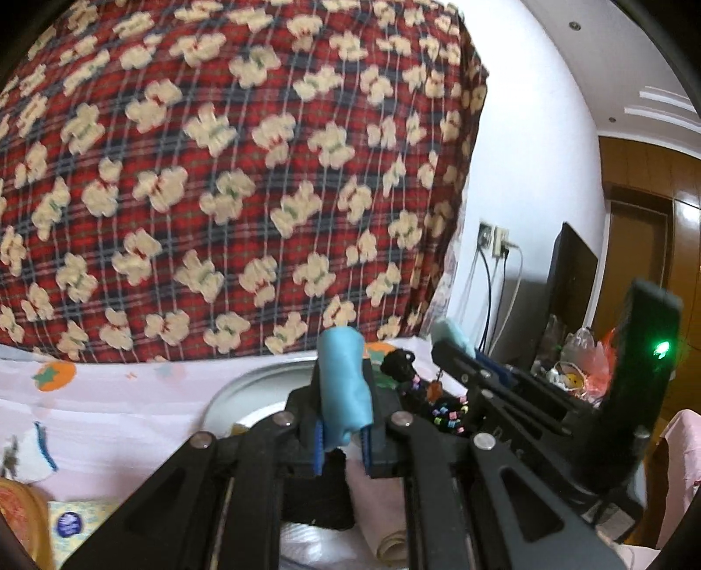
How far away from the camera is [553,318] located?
2.979ft

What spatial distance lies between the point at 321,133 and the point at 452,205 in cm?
30.3

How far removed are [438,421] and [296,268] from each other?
0.299m

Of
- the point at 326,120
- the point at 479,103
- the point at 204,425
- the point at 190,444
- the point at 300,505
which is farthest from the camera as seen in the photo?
the point at 479,103

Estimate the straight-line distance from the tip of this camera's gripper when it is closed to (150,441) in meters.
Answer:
0.252

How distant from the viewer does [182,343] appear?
36.3 cm

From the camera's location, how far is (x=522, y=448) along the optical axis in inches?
3.12

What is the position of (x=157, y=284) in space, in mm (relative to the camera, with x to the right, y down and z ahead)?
(-255, -22, 304)

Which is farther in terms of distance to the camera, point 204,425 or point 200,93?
point 200,93

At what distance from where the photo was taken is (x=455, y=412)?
0.223 meters

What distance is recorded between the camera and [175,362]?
36.7 cm

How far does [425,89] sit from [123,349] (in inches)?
29.13

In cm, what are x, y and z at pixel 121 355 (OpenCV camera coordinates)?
(-34.9, 8.7, 30.8)

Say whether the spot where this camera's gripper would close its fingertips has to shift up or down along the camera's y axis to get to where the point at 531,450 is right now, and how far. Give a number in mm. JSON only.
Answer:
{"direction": "down", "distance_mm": 25}

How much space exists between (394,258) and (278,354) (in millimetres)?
283

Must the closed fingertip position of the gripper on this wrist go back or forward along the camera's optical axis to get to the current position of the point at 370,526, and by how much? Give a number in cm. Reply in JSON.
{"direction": "forward", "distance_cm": 2.1}

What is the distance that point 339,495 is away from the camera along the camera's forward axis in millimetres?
160

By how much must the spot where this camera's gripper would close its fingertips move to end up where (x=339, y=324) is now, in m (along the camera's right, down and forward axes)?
(-0.007, 0.012, 0.374)

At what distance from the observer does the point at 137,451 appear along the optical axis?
18.4cm

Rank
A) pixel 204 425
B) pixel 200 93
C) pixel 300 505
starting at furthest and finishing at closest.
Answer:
pixel 200 93 > pixel 204 425 > pixel 300 505

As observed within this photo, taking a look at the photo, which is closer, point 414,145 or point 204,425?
point 204,425

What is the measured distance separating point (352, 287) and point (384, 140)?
27.4 cm

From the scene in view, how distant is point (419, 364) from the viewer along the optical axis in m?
0.486

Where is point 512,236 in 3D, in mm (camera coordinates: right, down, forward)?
(549, -205, 724)

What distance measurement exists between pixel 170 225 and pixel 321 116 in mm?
263

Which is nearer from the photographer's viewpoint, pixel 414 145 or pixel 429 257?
pixel 414 145

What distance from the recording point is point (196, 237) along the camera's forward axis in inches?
12.24
